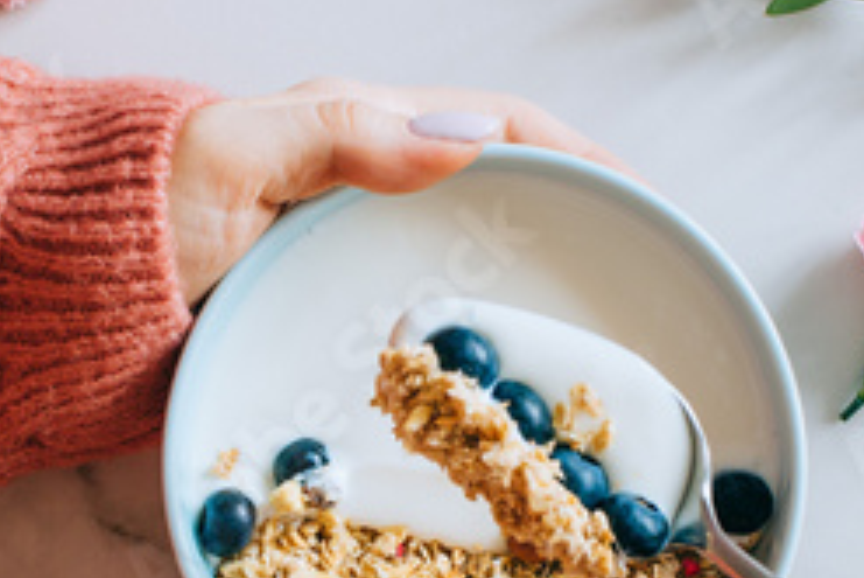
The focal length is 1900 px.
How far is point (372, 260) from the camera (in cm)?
44.3
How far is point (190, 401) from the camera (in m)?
0.419
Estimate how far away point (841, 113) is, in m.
0.482
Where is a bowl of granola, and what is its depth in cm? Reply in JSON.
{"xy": [473, 471], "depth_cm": 41.8}
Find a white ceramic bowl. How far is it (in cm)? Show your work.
Location: (487, 253)
Edges: (173, 401), (774, 331)
Span in pixels = √((774 − 173)² + (401 − 331)²) = 605 px
Actual span ≈ 14.0 cm
Distance = focal length × actual span / span in pixels = 1900 × 14.0 / 605 = 44.0 cm
